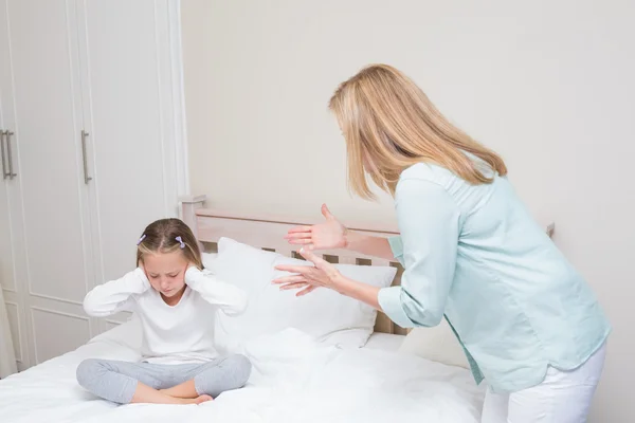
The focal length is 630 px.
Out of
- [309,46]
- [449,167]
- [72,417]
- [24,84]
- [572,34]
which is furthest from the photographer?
[24,84]

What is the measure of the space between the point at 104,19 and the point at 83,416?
1731 millimetres

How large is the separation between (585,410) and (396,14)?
1.41 meters

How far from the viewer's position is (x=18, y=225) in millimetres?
3141

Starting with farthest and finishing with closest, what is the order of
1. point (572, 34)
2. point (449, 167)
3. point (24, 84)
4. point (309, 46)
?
point (24, 84) → point (309, 46) → point (572, 34) → point (449, 167)

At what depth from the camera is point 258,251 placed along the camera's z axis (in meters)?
2.36

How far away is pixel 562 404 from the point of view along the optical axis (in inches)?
50.8

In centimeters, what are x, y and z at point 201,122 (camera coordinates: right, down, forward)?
(-48, -37, 260)

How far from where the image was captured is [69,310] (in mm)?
3045

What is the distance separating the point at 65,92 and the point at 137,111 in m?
0.44

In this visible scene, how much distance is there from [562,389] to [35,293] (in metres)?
2.68

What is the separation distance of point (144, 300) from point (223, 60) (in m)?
1.04

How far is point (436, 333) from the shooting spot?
189cm

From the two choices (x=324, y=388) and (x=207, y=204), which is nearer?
(x=324, y=388)

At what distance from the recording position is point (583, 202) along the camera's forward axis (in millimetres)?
1980

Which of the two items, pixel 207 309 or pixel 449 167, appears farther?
pixel 207 309

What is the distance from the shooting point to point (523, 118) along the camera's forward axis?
2.03 meters

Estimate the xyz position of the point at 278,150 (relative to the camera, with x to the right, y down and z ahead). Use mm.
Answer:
(-150, -237, 2451)

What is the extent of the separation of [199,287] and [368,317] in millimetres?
604

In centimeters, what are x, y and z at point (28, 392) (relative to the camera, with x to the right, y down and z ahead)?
(-81, 51, 176)

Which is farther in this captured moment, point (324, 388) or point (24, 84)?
point (24, 84)

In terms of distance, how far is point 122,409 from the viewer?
1619 mm

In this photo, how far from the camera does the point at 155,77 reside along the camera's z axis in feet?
8.55
